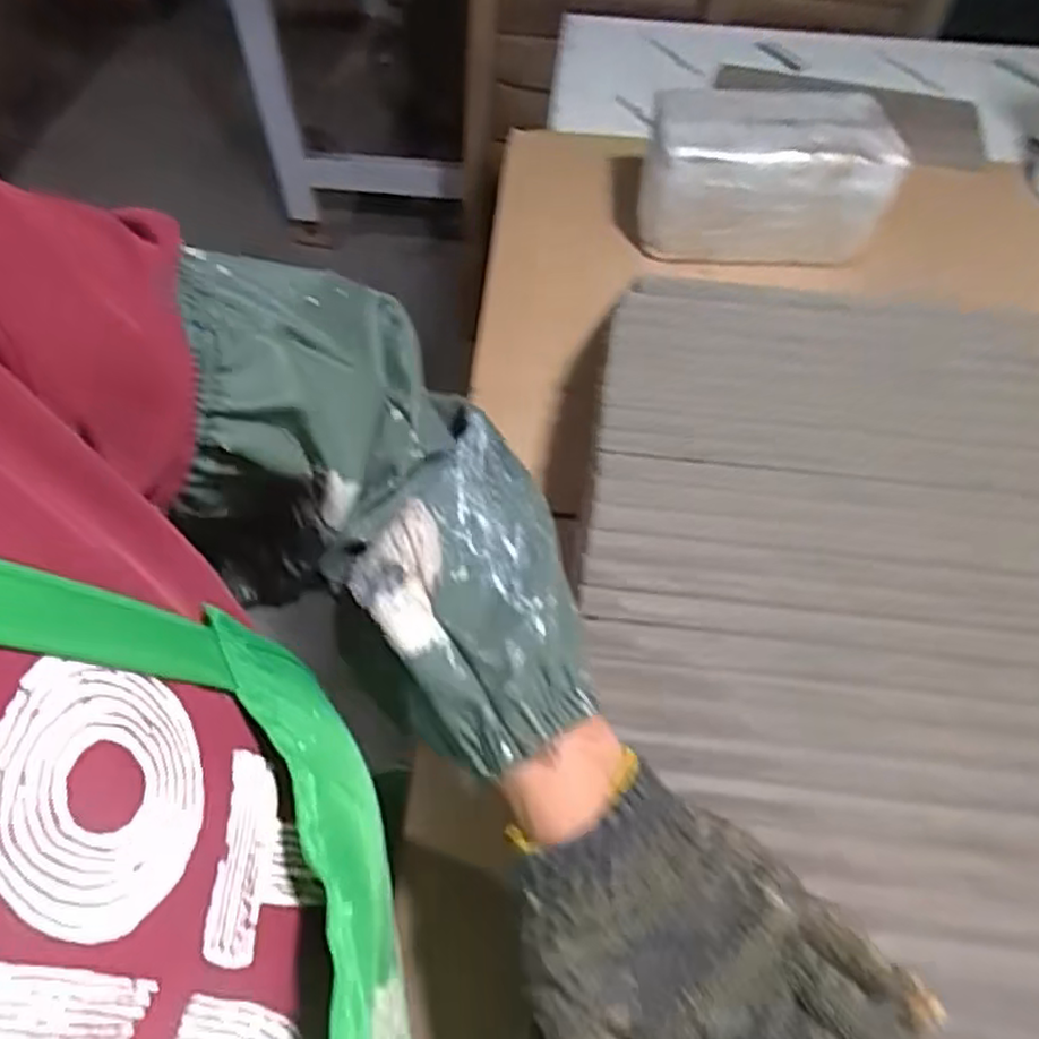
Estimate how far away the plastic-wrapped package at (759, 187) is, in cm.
68.6
